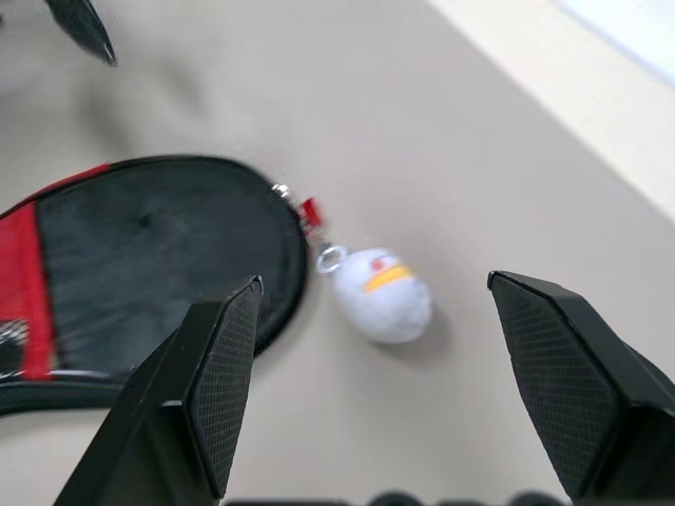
Tell me how far it is between the point at 179,469 and the white-yellow charm at 382,294. Give it in centimetres. about 14.5 cm
depth from camera for the white-yellow charm at 382,294
Give it in centimetres. about 19.9 cm
What's nearer the camera in this picture, the point at 592,423 or the point at 306,258? the point at 592,423
which is deeper the point at 591,389 or the point at 396,284 the point at 396,284
How far is the point at 562,341 to the point at 396,284 in centimetres? about 12.8 cm
Distance between the point at 592,423 and the point at 591,389 please
Give it in centimetres. about 0.5 cm
Roughly how much farther back than the point at 562,341 is the point at 308,293 in centimetres? about 16.8 cm
